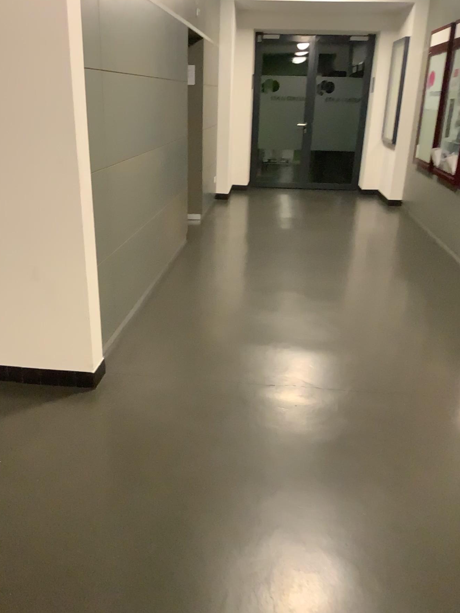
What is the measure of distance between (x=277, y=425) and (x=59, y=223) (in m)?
1.45

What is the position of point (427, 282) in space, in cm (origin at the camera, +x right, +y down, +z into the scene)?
(172, -21, 483)

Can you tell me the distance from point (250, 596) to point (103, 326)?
1.95 m

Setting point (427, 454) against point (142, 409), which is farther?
point (142, 409)

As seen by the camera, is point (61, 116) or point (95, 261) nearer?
point (61, 116)

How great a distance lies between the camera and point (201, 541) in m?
1.97

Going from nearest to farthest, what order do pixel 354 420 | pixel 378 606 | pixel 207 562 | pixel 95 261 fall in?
pixel 378 606
pixel 207 562
pixel 354 420
pixel 95 261

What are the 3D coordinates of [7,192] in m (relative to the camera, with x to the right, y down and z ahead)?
(-1.07, -0.55, 2.64)

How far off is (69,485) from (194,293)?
2.41 metres

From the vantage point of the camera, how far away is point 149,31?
13.2 feet

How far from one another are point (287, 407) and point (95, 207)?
4.89ft

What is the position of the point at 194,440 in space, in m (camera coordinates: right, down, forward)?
(-0.17, 0.62, 2.55)

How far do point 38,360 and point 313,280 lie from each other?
2620 mm

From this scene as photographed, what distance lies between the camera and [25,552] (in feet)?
6.20

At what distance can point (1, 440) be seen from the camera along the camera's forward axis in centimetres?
249

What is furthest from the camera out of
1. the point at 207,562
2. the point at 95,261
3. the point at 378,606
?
the point at 95,261

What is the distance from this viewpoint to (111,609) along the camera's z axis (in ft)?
5.53

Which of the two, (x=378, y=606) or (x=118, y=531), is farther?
(x=118, y=531)

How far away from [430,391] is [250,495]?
4.40 ft

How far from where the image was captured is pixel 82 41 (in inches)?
109

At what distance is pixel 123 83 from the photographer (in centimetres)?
336

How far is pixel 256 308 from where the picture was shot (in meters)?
4.16

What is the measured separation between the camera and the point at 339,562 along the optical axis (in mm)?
1907
